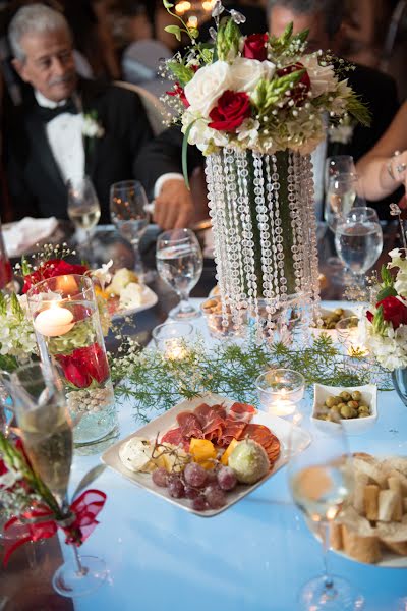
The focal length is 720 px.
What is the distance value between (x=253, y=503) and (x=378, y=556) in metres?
0.29

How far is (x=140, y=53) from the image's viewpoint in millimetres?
5824

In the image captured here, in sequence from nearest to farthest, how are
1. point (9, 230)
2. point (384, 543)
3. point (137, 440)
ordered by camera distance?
1. point (384, 543)
2. point (137, 440)
3. point (9, 230)

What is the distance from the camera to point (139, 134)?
3662 millimetres

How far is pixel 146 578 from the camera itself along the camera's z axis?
45.1 inches

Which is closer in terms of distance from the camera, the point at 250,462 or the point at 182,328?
the point at 250,462

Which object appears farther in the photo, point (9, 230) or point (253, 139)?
point (9, 230)

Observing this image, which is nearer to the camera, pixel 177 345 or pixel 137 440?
pixel 137 440

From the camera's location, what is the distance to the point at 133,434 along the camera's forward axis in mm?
1437

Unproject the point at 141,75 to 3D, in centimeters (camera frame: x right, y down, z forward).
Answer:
(-50, -188, 588)

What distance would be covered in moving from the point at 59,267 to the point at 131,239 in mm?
827

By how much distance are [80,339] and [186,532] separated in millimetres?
453

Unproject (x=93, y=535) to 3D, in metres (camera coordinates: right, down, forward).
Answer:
(-0.19, 0.40, 1.26)

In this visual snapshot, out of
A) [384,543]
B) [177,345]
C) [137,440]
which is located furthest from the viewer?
[177,345]

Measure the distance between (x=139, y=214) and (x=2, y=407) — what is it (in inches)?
44.0

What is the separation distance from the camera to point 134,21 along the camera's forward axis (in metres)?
6.75

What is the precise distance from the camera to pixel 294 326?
66.9 inches

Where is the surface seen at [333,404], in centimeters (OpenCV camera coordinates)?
(26, 20, 143)

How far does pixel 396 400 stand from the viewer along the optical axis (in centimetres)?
153

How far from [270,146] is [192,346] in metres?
0.55

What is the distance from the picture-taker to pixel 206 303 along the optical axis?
6.31 feet

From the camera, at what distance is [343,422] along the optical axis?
1.38 metres

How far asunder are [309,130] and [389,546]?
2.72 feet
